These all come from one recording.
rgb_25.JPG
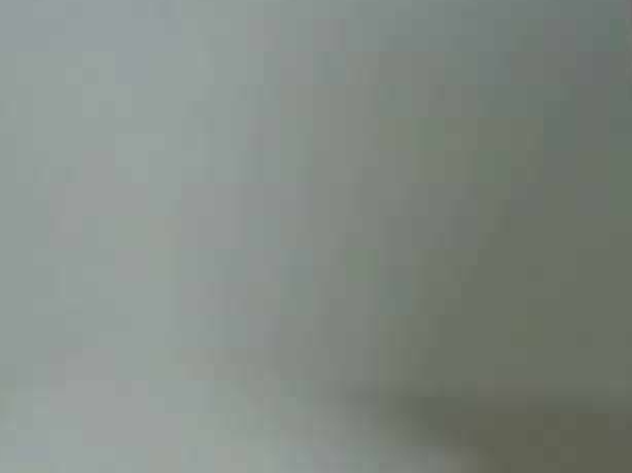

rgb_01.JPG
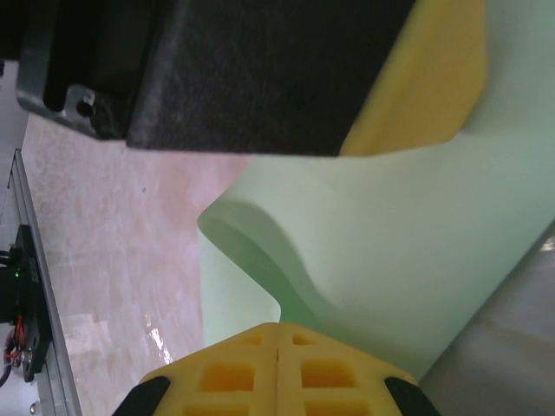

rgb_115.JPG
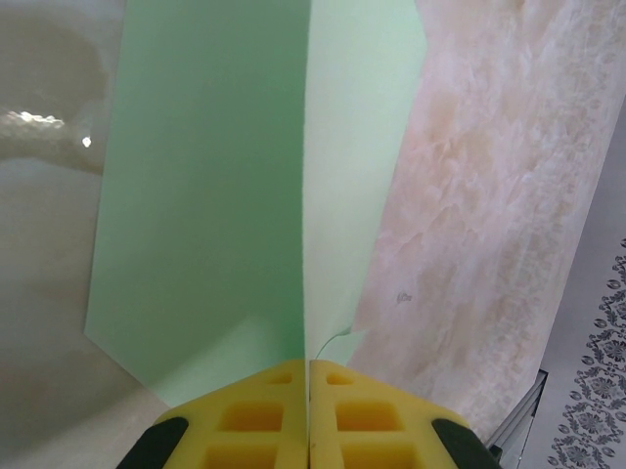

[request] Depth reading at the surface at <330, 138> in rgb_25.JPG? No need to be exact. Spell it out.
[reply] Eleven centimetres.
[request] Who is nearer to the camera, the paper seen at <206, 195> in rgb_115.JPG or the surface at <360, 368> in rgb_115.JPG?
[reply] The paper seen at <206, 195> in rgb_115.JPG.
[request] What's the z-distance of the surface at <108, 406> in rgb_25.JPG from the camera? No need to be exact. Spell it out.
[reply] Fourteen centimetres.
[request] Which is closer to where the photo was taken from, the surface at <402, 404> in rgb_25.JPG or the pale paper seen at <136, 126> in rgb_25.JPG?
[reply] The surface at <402, 404> in rgb_25.JPG.
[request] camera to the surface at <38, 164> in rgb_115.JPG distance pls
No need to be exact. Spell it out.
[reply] Seven centimetres.
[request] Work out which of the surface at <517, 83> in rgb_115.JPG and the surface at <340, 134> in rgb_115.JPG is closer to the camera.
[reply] The surface at <340, 134> in rgb_115.JPG.
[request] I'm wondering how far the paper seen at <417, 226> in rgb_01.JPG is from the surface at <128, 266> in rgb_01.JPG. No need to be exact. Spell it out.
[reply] Eighteen centimetres.
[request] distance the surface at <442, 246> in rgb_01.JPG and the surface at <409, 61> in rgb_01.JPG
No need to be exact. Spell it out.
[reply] Five centimetres.
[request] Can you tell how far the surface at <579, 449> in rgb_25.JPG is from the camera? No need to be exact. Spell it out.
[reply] Ten centimetres.
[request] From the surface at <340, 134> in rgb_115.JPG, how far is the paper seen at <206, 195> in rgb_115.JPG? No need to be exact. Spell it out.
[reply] Five centimetres.
